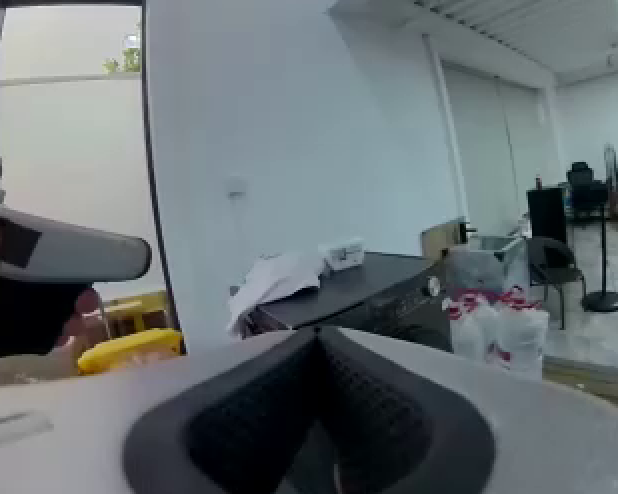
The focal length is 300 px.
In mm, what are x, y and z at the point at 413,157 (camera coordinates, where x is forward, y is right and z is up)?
(2107, 780, 653)

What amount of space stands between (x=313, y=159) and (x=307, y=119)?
0.239 meters

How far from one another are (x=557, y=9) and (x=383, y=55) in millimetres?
2134

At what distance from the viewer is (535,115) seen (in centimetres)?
389.5

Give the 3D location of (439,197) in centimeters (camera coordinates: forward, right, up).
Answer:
(228.8, 104.5, 37.5)

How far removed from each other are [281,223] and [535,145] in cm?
447.4

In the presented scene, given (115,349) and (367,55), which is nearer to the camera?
(115,349)

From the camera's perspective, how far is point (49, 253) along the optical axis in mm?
120

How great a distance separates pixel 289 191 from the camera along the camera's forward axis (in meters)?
1.609

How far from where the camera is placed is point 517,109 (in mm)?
3542

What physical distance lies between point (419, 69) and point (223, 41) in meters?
1.658

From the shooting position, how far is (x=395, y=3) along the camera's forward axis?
6.023 ft

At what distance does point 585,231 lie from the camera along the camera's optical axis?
12.475 ft

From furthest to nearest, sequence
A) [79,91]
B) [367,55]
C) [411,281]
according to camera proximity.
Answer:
[367,55], [79,91], [411,281]

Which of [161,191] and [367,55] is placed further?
[367,55]

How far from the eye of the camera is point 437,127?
2.265m

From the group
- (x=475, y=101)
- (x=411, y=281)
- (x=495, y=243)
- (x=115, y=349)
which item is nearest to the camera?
(x=411, y=281)

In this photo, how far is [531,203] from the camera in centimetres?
281.4

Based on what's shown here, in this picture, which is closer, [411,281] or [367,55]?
[411,281]

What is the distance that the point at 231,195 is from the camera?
145.2 centimetres

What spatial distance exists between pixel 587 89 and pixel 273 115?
5402 millimetres

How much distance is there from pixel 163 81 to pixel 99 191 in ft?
2.188

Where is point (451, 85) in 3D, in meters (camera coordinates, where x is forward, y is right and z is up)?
(2.679, 1.510, 1.651)
